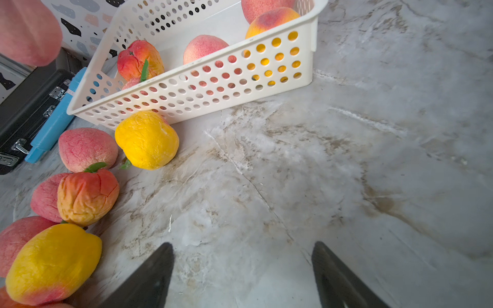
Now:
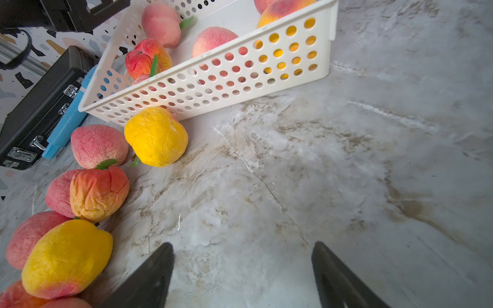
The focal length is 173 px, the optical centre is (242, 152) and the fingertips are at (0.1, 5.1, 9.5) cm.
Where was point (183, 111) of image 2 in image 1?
[174, 114]
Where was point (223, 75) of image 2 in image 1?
[213, 81]
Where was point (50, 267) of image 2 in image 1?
[37, 272]
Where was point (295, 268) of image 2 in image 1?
[281, 263]
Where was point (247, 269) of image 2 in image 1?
[236, 266]
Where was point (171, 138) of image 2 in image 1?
[163, 141]
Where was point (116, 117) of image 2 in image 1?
[106, 120]
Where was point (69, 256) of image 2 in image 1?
[57, 260]
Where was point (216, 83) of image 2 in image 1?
[206, 89]
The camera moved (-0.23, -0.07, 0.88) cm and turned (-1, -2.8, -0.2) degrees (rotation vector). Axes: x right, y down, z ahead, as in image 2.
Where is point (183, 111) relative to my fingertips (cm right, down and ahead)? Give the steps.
In image 1: (174, 114)
Lens distortion: small
Without the rotation = (174, 114) rotated by (1, 2.8, 0.2) degrees = (183, 111)
Parallax in x = 183 − 183 = 0 px, too small to triangulate
Depth ≈ 24.3 cm
Right of the camera ≈ -8.3 cm
Down from the camera ≈ -5.5 cm
Offset = (right, down, depth) − fingertips = (-8.3, -5.5, 24.3) − (0.1, 5.1, 9.5) = (-8.4, -10.6, 14.8) cm
Between the fingers? no
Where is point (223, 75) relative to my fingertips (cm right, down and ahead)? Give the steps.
In image 1: (213, 81)
Lens distortion: small
Without the rotation = (213, 81) rotated by (1, 2.8, 0.2) degrees = (222, 78)
Parallax in y = 78 − 75 = 3 px, too small to triangulate
Depth ≈ 18.8 cm
Right of the camera ≈ -2.2 cm
Down from the camera ≈ -7.8 cm
Offset = (right, down, depth) − fingertips = (-2.2, -7.8, 18.8) − (0.1, 5.1, 9.5) = (-2.3, -12.9, 9.3) cm
Between the fingers? no
